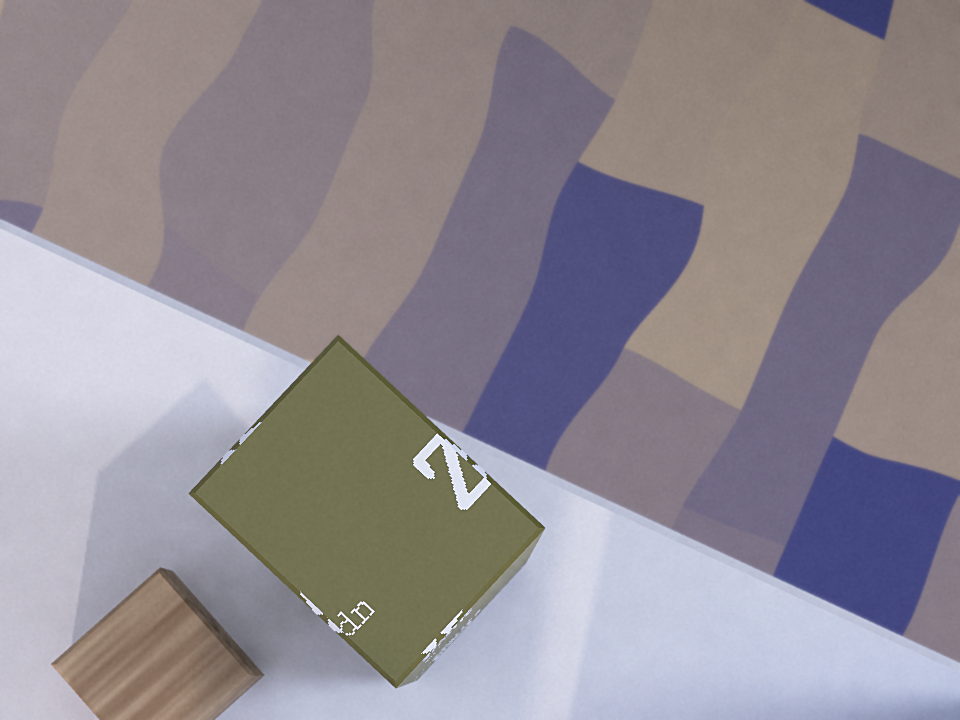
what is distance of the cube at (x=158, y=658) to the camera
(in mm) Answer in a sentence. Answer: In this image, the depth of the cube at (x=158, y=658) is roughly 646 millimeters.
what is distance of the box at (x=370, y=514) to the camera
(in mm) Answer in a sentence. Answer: In this image, the depth of the box at (x=370, y=514) is roughly 491 millimeters.
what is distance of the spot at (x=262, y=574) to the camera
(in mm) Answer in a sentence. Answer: In this image, the depth of the spot at (x=262, y=574) is roughly 677 millimeters.
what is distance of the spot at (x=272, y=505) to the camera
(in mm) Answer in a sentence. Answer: In this image, the depth of the spot at (x=272, y=505) is roughly 491 millimeters.
